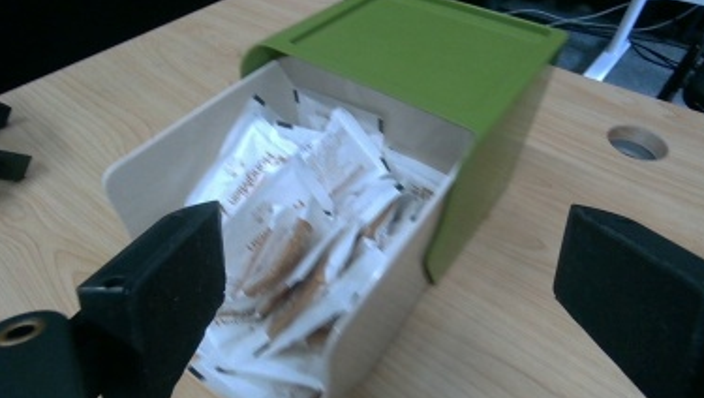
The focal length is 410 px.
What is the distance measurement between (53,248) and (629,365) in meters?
0.347

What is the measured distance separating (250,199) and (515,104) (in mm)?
140

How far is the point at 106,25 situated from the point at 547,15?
1.650 meters

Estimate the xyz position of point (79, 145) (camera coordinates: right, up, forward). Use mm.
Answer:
(-250, 49, 370)

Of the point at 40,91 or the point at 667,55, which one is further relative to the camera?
the point at 667,55

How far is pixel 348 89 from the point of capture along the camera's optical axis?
0.773 ft

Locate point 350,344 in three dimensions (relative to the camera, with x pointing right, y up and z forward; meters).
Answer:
(-0.001, -0.056, 0.155)

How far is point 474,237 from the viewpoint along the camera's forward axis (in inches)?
11.80

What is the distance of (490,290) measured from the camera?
271mm

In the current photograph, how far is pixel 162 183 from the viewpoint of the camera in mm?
213

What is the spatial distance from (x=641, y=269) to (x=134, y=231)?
0.705 feet

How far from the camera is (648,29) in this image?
154.3 centimetres

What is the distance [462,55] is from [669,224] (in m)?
0.218

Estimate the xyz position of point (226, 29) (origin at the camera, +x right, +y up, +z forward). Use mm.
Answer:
(-161, 217, 522)

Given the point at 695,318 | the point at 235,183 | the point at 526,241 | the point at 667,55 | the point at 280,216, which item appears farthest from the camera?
the point at 667,55

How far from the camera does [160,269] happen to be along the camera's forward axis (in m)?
0.066

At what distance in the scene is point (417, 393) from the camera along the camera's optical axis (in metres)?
0.227

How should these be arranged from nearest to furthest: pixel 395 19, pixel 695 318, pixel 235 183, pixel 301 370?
pixel 695 318 < pixel 301 370 < pixel 235 183 < pixel 395 19

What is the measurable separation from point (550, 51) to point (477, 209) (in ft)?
0.326

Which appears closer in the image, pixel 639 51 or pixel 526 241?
pixel 526 241

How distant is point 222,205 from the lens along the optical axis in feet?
0.740

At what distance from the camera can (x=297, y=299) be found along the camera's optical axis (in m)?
0.175

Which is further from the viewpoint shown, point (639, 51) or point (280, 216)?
point (639, 51)
